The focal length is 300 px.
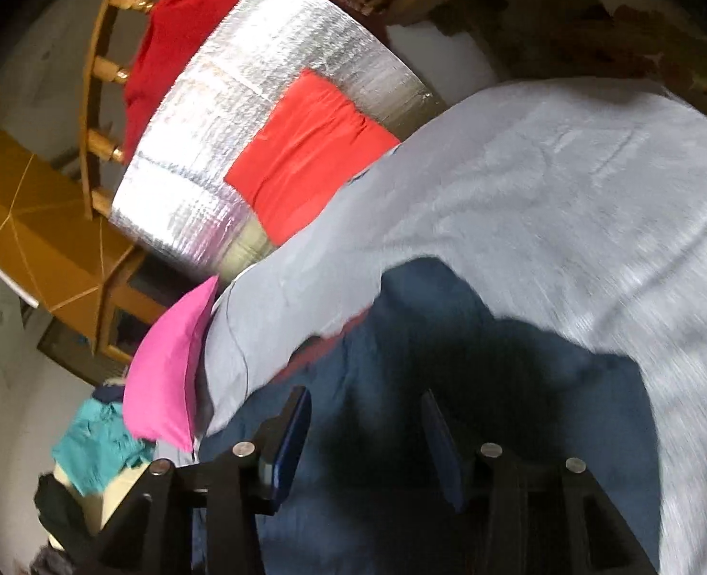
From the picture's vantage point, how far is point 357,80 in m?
0.64

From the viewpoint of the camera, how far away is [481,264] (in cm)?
21.5

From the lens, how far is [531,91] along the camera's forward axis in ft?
0.95

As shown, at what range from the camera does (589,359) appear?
11.3cm

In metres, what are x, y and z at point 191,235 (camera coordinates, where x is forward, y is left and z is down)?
(0.888, 0.552, -0.188)

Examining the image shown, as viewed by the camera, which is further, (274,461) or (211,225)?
(211,225)

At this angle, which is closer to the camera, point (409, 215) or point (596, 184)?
point (596, 184)

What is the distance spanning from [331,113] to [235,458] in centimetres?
70.1

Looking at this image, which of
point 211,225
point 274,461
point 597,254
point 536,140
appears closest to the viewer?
point 274,461

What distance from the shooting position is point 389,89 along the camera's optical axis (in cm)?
66.4

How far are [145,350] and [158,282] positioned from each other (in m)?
0.40

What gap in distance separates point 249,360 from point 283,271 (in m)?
0.18

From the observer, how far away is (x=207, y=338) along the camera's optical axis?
594 millimetres

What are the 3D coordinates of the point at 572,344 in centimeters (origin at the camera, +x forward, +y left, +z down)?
(12.4, -11.8, 2.8)

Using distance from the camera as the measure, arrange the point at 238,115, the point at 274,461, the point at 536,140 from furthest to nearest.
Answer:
1. the point at 238,115
2. the point at 536,140
3. the point at 274,461

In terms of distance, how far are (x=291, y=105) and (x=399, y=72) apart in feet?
0.98

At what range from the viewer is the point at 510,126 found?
0.935 feet

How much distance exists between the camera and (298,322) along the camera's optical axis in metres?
0.42

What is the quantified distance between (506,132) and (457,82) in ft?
1.84

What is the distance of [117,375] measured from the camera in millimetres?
921

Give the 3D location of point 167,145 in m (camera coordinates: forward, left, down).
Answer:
(0.680, 0.557, -0.440)

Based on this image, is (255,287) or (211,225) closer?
(255,287)

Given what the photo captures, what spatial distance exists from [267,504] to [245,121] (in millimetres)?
875
